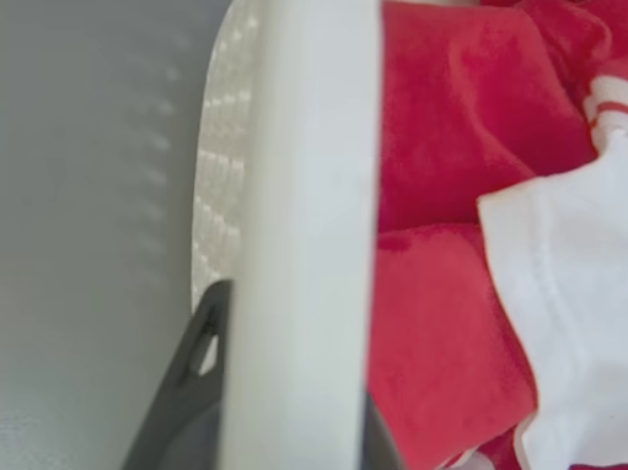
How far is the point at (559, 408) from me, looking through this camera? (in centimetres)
16.2cm
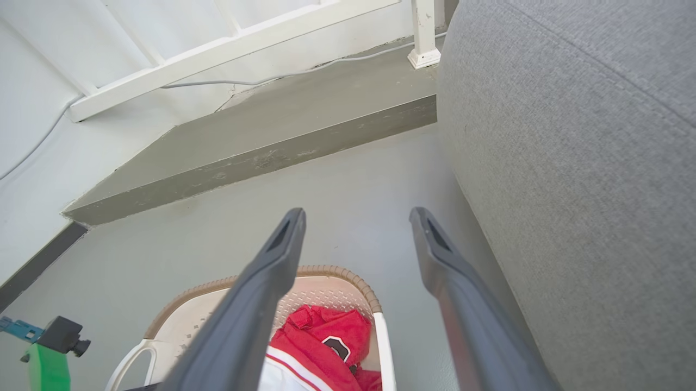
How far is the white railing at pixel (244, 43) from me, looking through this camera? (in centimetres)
54.7cm
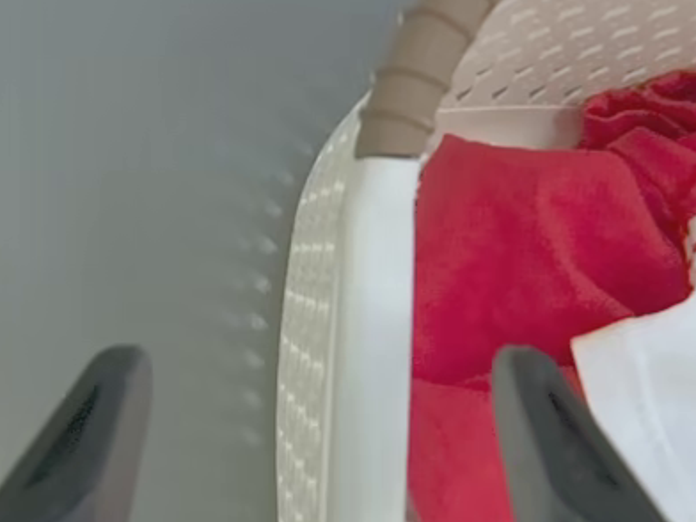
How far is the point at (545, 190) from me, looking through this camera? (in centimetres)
20.6cm
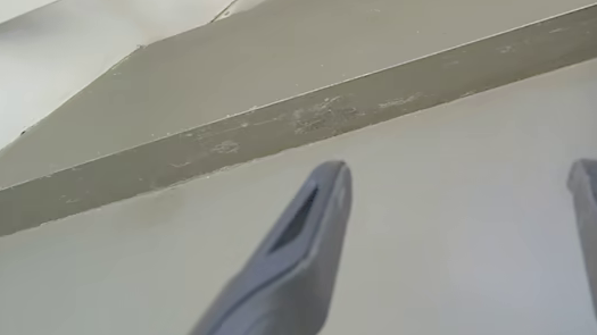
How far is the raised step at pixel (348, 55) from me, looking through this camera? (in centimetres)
66.7cm
